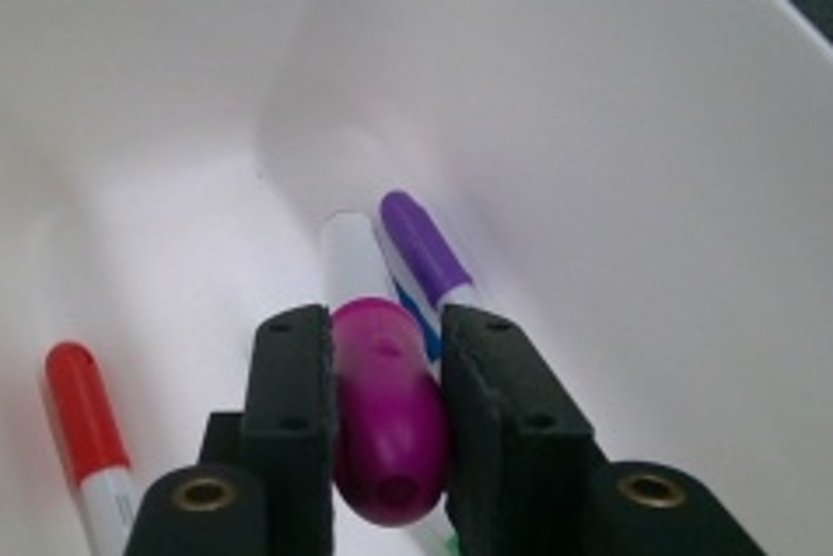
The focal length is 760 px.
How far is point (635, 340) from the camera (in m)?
0.22
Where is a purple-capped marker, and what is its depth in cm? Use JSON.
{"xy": [421, 246], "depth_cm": 26.9}
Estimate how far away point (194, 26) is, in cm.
24.7
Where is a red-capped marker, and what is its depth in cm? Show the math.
Position in the image: (89, 421)
Edge pixels: (64, 463), (120, 443)
Span in pixels = sqrt((120 - 64)^2 + (463 - 443)^2) = 59 px
Real span: about 1.9 cm
Distance = focal length * real span / span in pixels = 760 * 1.9 / 59 = 24.5 cm
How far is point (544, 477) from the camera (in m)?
0.07
